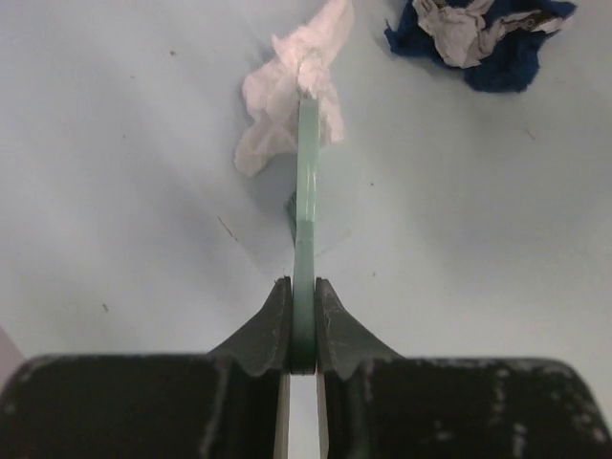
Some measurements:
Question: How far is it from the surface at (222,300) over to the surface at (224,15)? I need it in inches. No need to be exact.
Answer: ~9 inches.

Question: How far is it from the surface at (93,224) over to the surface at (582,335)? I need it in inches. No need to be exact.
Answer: ~16 inches.

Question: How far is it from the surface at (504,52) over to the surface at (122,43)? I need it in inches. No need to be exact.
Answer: ~11 inches.

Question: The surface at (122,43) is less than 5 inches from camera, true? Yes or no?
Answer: No.

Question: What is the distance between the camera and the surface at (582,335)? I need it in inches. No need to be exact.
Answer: ~11 inches.

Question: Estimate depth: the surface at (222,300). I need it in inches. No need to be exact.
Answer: ~13 inches.

